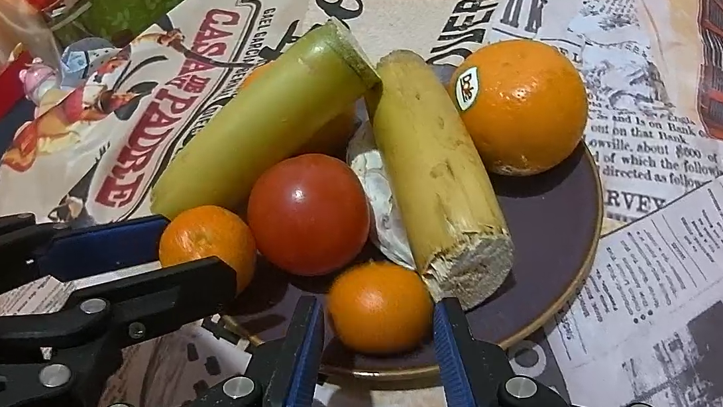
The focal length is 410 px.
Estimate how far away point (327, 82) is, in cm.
15.2
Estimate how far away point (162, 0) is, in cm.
123.7
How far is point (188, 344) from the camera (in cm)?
16.9
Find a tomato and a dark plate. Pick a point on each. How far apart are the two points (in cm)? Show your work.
Tomato: at (307, 210), depth ≈ 14.4 cm
Dark plate: at (554, 213), depth ≈ 16.9 cm
Gap across the image ≈ 10.3 cm
Depth gap = 16.9 − 14.4 = 2.5 cm
Straight-line distance = √(gap across the image² + depth gap²) = √(10.3² + 2.5²) = 10.6 cm
